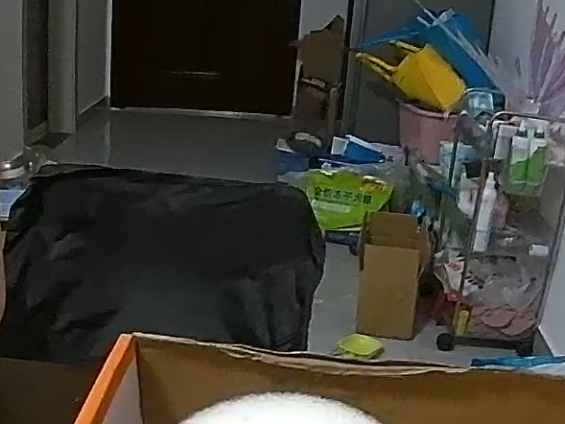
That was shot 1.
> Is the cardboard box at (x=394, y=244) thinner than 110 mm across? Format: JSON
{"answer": false}
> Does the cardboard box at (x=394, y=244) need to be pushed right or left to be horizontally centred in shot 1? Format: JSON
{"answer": "left"}
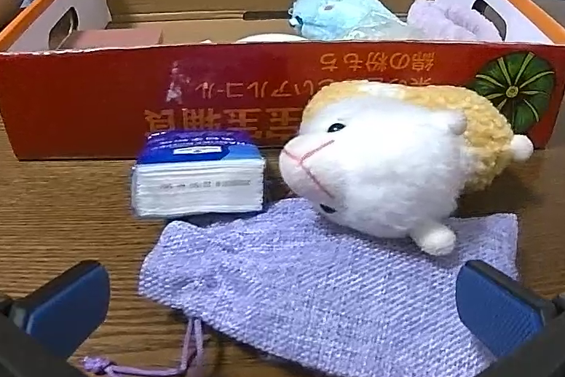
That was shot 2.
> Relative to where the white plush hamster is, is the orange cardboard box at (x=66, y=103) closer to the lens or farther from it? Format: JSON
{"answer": "farther"}
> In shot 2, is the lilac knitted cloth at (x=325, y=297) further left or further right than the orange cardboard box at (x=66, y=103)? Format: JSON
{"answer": "right"}
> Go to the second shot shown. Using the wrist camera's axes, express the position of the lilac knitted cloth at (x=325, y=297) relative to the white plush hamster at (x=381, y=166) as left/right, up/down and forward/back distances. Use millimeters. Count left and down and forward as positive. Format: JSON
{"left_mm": 17, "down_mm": 44, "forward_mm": 5}
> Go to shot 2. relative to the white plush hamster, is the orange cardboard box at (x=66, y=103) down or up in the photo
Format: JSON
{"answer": "up"}
